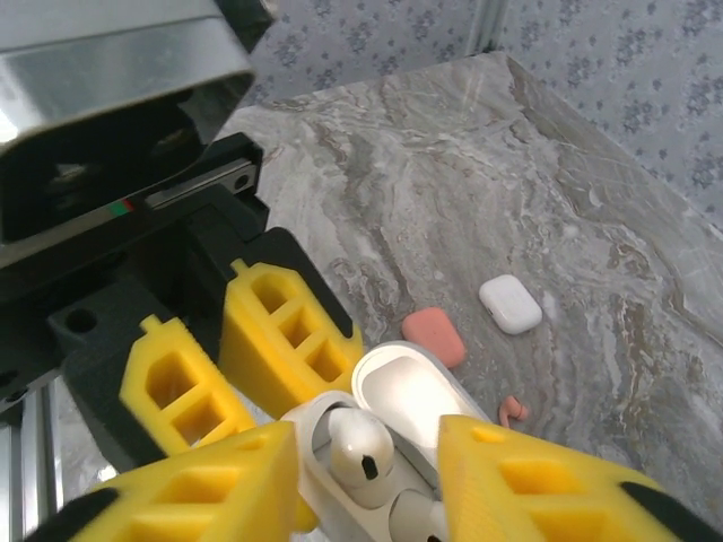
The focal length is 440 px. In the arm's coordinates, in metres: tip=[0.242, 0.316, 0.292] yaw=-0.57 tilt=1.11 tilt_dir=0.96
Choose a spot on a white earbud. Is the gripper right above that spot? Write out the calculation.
White earbud: pixel (363, 445)
Going straight down, the gripper lands at: (367, 441)
Offset right in the image: about -0.001 m
Offset up in the image: about -0.001 m
Image right, in the arm's axes = (cos(yaw), sin(yaw)) = (cos(-0.57), sin(-0.57)) = (0.842, -0.540)
Image up, in the arm's axes = (-sin(yaw), cos(yaw)) = (0.540, 0.842)
Move = offset right * image right + offset up * image up = -0.001 * (0.842, -0.540) + (-0.001) * (0.540, 0.842) = (-0.001, 0.000) m
Goal = tip + move = (0.242, 0.316) + (-0.001, 0.000) = (0.241, 0.316) m
Length of the move = sqrt((-0.001)^2 + 0.000^2) = 0.001 m
Lined up (within 0.02 m)? 0.001 < 0.02, so yes
